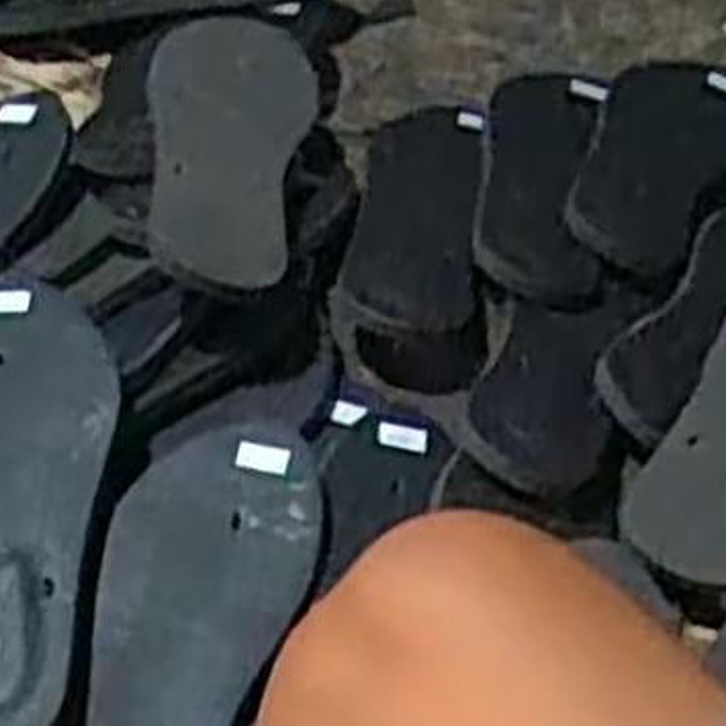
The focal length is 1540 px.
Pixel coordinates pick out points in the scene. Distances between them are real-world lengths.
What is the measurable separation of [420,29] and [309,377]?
14.31 inches

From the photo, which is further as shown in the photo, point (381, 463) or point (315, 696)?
point (381, 463)

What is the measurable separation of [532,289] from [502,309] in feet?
0.071

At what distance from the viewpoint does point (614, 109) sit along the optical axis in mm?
1054

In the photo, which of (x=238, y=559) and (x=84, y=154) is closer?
(x=238, y=559)

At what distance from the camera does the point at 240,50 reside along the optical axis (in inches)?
34.78

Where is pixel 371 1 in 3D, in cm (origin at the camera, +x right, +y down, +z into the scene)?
(0.5, -24.6, 105.4)

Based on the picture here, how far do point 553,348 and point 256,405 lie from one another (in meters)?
0.170

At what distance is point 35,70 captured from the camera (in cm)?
94.4

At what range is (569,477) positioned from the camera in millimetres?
795

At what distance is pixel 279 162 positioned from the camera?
2.740 ft

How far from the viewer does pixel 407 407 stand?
0.801 metres

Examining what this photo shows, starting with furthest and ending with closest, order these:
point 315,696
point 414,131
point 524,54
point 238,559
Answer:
point 524,54
point 414,131
point 238,559
point 315,696

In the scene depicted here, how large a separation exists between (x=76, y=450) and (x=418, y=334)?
201 mm

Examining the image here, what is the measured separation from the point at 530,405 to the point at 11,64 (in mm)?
391

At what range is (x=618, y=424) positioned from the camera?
80.5 cm

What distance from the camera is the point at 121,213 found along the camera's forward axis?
80.4cm

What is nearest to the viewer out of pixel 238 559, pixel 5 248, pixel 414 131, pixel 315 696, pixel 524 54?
pixel 315 696

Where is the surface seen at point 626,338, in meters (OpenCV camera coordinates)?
(0.139, -0.013, 0.834)

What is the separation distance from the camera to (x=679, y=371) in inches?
32.57

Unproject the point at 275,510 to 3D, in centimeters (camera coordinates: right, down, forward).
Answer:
(-4.1, 6.9, 72.2)

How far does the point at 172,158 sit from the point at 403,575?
14.15 inches

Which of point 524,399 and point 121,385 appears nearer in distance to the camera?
point 121,385
